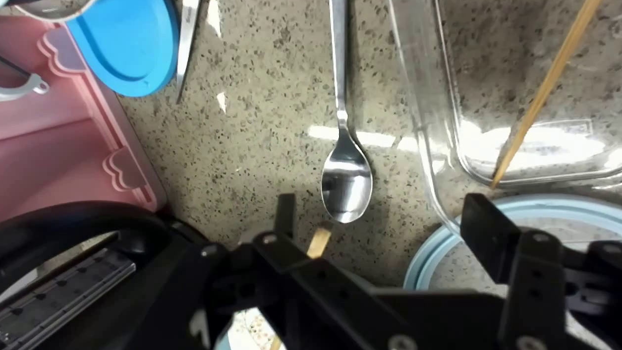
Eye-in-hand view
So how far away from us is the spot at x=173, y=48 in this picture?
That's 28.5 centimeters.
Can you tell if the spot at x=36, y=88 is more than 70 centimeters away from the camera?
nope
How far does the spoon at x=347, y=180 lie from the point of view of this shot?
About 25.7 centimeters.
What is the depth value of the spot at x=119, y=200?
33.7 centimeters, roughly.
